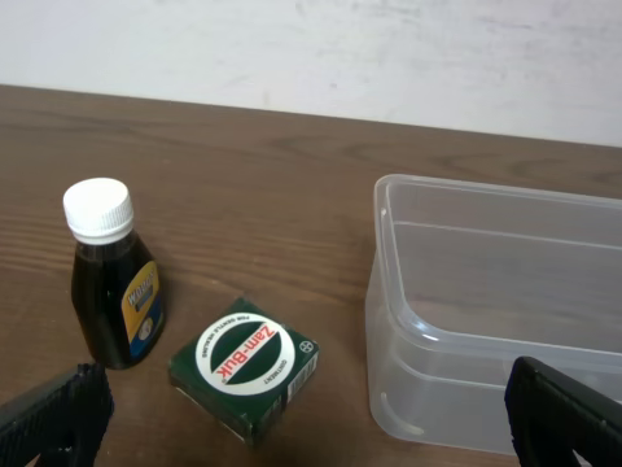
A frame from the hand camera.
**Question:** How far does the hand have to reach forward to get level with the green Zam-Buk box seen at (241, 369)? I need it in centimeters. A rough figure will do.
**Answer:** Roughly 10 cm

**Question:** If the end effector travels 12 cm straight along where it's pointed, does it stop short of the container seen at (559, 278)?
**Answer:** Yep

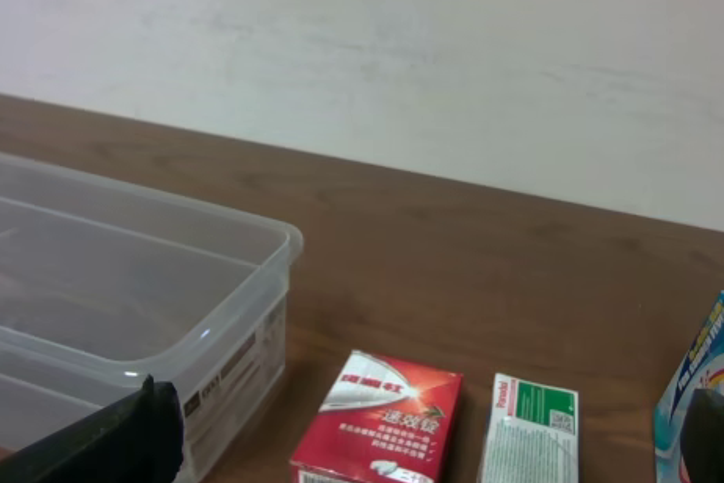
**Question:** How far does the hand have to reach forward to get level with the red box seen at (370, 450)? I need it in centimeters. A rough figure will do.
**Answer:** Roughly 11 cm

